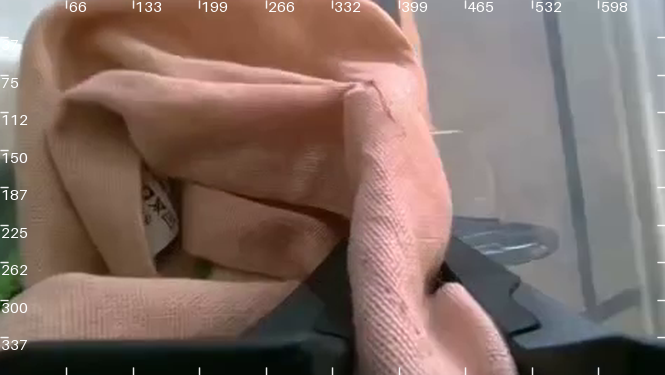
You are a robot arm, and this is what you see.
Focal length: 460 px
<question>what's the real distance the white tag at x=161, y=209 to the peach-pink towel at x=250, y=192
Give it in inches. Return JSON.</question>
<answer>{"answer_in": 0.8}</answer>
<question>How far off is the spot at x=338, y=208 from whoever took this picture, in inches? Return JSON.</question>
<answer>{"answer_in": 4.0}</answer>
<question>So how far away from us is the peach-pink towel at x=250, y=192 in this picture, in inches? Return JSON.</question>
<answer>{"answer_in": 4.2}</answer>
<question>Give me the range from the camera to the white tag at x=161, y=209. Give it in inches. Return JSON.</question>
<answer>{"answer_in": 4.2}</answer>
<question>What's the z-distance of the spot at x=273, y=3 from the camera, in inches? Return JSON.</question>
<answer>{"answer_in": 4.1}</answer>
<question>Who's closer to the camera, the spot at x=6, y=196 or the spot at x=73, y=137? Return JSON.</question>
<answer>{"answer": "spot at x=73, y=137"}</answer>
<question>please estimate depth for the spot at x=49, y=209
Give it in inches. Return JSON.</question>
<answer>{"answer_in": 3.9}</answer>
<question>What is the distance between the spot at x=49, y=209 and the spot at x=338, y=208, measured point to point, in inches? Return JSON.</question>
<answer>{"answer_in": 2.4}</answer>
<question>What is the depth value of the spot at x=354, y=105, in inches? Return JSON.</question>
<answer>{"answer_in": 3.5}</answer>
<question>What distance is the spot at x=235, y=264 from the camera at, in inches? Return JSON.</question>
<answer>{"answer_in": 4.3}</answer>
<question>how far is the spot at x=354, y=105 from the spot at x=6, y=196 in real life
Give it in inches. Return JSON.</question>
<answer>{"answer_in": 3.7}</answer>
